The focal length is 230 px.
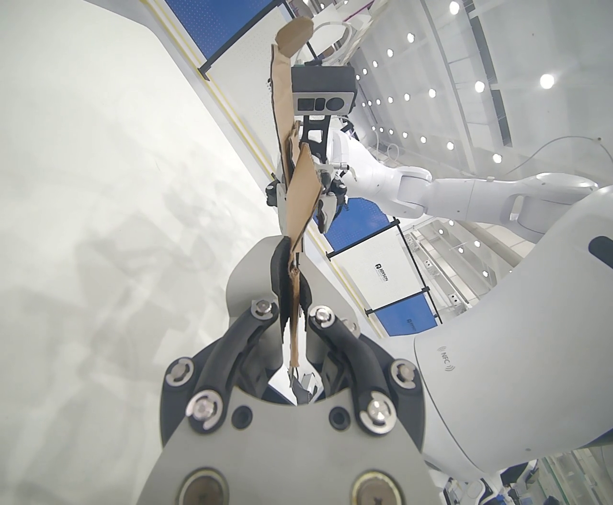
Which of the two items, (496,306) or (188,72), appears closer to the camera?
(496,306)

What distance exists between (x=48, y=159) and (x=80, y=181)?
30 millimetres

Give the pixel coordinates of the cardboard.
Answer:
[299, 192]

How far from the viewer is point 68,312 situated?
6.37 inches

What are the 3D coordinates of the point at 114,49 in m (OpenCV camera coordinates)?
(-0.288, -0.335, 0.333)

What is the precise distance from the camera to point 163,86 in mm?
428

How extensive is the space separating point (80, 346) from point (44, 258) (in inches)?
2.84

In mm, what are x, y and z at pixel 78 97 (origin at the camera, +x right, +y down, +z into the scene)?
(-249, -185, 241)

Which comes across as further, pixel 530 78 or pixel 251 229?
pixel 530 78

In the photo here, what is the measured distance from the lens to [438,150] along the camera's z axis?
6031mm

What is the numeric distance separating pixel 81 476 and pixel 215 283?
0.747 ft

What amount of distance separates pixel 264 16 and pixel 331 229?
2483mm

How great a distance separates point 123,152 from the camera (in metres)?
0.275

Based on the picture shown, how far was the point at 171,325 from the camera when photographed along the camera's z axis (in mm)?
236

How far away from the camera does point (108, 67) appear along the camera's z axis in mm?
306

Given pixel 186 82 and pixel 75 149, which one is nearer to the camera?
pixel 75 149

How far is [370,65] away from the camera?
6.108 m

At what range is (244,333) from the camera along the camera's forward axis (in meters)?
0.081
